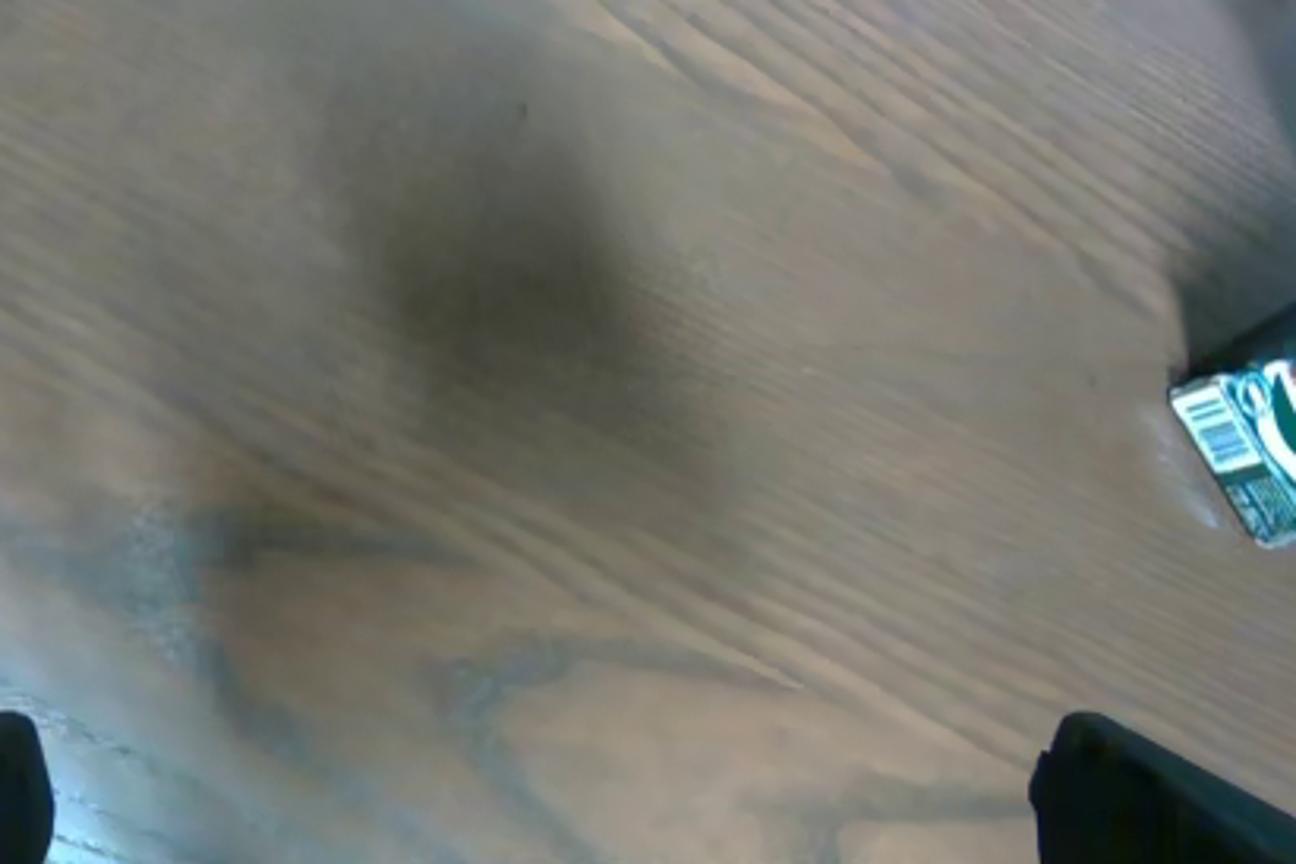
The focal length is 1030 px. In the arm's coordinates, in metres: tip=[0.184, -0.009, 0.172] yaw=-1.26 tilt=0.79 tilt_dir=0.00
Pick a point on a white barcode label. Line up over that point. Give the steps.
White barcode label: at (1215, 430)
Going straight down, the gripper lands at: (320, 734)
Offset right in the picture ~ 0.305 m
Offset up in the picture ~ 0.103 m
Picture right, in the arm's axes = (cos(yaw), sin(yaw)) = (cos(-1.26), sin(-1.26)) = (0.306, -0.952)
Picture up, in the arm's axes = (-sin(yaw), cos(yaw)) = (0.952, 0.306)
Move = offset right * picture right + offset up * picture up = 0.305 * (0.306, -0.952) + 0.103 * (0.952, 0.306) = (0.191, -0.259) m
Target = tip + move = (0.184, -0.009) + (0.191, -0.259) = (0.375, -0.268) m
Distance to move = sqrt(0.191**2 + (-0.259)**2) = 0.322 m
Already lined up (within 0.02 m)? 0.322 >= 0.02, so no
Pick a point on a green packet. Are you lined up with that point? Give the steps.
Green packet: at (1288, 427)
Going straight down, the gripper lands at: (320, 734)
Offset right in the picture ~ 0.309 m
Offset up in the picture ~ 0.098 m
Picture right, in the arm's axes = (cos(yaw), sin(yaw)) = (cos(-1.26), sin(-1.26)) = (0.306, -0.952)
Picture up, in the arm's axes = (-sin(yaw), cos(yaw)) = (0.952, 0.306)
Move = offset right * picture right + offset up * picture up = 0.309 * (0.306, -0.952) + 0.098 * (0.952, 0.306) = (0.188, -0.264) m
Target = tip + move = (0.184, -0.009) + (0.188, -0.264) = (0.372, -0.273) m
Distance to move = sqrt(0.188**2 + (-0.264)**2) = 0.324 m
Lined up (within 0.02 m)? 0.324 >= 0.02, so no
